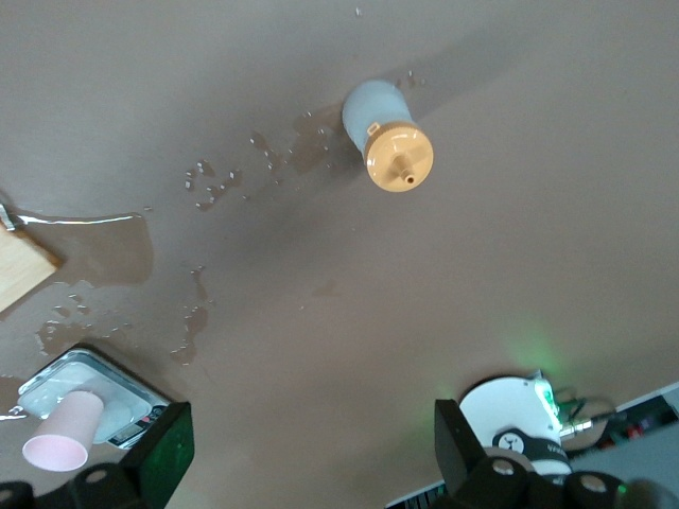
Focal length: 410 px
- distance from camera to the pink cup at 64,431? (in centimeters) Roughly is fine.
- 52 centimeters
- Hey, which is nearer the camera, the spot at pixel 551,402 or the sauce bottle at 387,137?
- the sauce bottle at 387,137
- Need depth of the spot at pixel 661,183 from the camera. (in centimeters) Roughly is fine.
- 53 centimeters
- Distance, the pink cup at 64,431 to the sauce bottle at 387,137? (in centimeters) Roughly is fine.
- 55 centimeters
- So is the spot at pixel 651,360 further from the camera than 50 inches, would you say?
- nope
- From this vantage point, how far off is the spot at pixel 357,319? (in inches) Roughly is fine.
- 24 inches
